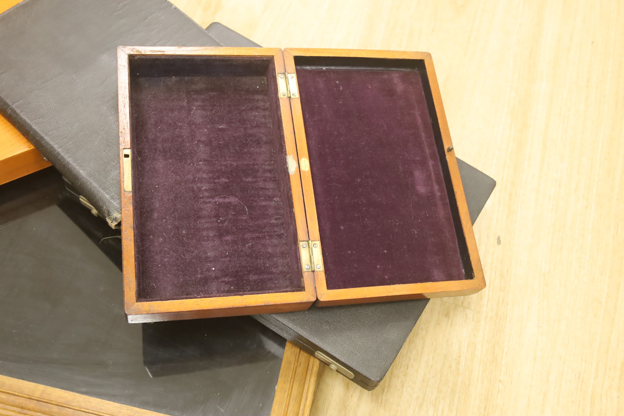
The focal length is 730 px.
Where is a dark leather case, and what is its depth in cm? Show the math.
Pixel: (359, 324)
Endpoints: (256, 45), (364, 386)
Span in the image = √((364 − 256)² + (386 − 45)²) = 358 px
Real span ≈ 27.3 cm
Depth = focal length × real span ÷ span in the image = 730 × 27.3 ÷ 358 = 55.7 cm
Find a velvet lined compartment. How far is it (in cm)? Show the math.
Pixel: (209, 179)
Endpoints: (196, 55), (223, 295)
Span in the image = √((223 − 196)² + (295 − 55)²) = 242 px
Real span ≈ 18.7 cm
Depth = focal length × real span ÷ span in the image = 730 × 18.7 ÷ 242 = 56.4 cm
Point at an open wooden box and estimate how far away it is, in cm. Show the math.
Pixel: (285, 181)
Endpoints: (120, 169), (462, 194)
Span in the image = √((462 − 120)² + (194 − 169)²) = 343 px
Real span ≈ 26.7 cm
Depth = focal length × real span ÷ span in the image = 730 × 26.7 ÷ 343 = 56.8 cm
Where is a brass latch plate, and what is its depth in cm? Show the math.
Pixel: (127, 170)
Endpoints: (126, 149), (128, 191)
Span in the image = √((128 − 126)² + (191 − 149)²) = 42 px
Real span ≈ 3.1 cm
Depth = focal length × real span ÷ span in the image = 730 × 3.1 ÷ 42 = 53.9 cm
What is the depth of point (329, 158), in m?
0.575
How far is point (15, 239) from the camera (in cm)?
59.8
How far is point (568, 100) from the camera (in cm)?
75.3
